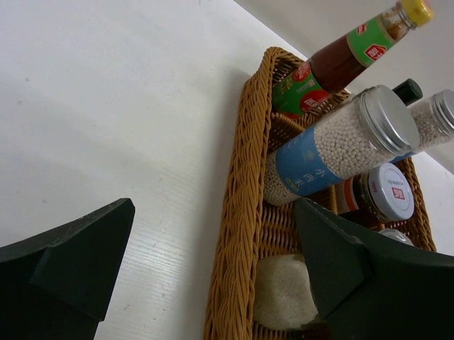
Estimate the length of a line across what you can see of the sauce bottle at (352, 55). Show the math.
Physical size ≈ 4.2 cm
Edges: (340, 38), (363, 71)
Size in pixels = √((363 − 340)² + (71 − 38)²) = 40 px
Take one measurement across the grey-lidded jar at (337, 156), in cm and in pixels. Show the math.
Physical size ≈ 5.6 cm
Edges: (321, 120), (347, 178)
Size in pixels = √((347 − 321)² + (178 − 120)²) = 64 px
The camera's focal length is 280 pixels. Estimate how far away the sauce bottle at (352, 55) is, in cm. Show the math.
Distance from the camera = focal length × physical size / size in pixels = 280 × 4.2 / 40 = 29.4 cm
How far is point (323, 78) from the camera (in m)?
0.303
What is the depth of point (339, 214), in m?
0.308
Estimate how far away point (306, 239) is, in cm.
13.2
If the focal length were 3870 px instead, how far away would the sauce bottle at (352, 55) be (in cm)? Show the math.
Distance from the camera = focal length × physical size / size in pixels = 3870 × 4.2 / 40 = 406.4 cm
